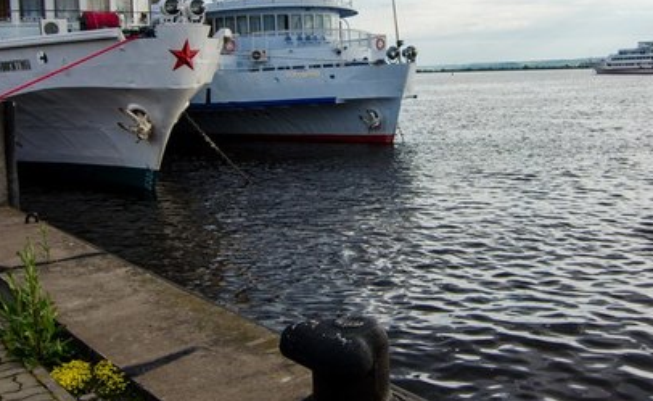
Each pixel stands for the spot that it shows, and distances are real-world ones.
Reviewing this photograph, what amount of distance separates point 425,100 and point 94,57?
62.8 m

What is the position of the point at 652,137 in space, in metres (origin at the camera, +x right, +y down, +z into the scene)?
(12.43, -2.40, 27.56)

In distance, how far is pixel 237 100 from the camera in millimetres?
25686

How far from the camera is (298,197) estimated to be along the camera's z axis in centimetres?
1624

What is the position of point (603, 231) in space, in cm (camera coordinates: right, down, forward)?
(450, 49, 1178)

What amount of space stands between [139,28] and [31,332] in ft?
32.8

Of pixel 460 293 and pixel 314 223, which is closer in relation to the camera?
pixel 460 293

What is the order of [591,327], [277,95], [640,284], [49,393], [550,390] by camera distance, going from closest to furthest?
[49,393] < [550,390] < [591,327] < [640,284] < [277,95]

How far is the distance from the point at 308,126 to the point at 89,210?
1276cm

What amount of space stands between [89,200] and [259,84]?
10838 mm

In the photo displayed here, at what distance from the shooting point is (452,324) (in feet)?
25.0

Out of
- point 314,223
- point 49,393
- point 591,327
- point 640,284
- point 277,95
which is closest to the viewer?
point 49,393

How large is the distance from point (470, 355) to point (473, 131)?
27776 mm

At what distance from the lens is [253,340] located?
209 inches

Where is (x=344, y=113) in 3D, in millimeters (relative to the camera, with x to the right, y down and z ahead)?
(653, -3070, 25527)

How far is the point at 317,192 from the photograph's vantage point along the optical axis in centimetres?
1681

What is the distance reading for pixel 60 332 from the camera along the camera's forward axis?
18.6 feet

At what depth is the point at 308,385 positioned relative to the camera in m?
4.50

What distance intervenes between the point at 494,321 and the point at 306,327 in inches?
167

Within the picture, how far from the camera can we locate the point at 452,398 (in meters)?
5.96

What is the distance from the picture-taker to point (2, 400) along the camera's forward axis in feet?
14.7

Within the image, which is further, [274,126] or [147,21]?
[274,126]

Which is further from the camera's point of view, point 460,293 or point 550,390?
point 460,293
